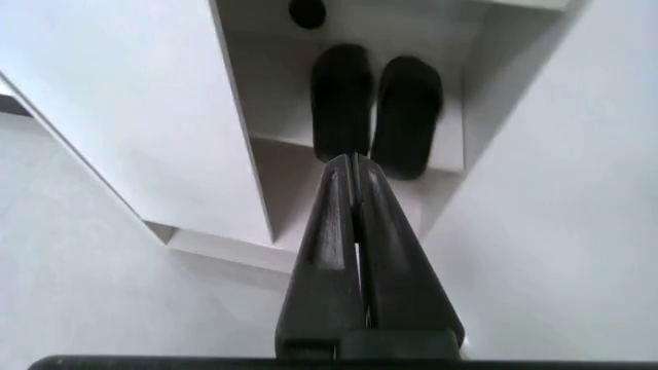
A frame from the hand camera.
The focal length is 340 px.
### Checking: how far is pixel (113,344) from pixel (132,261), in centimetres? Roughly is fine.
Approximately 16 cm

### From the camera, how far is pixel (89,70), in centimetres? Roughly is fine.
Approximately 38 cm

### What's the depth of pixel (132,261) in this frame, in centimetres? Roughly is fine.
Approximately 71 cm

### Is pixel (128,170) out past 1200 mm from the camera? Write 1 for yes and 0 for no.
0

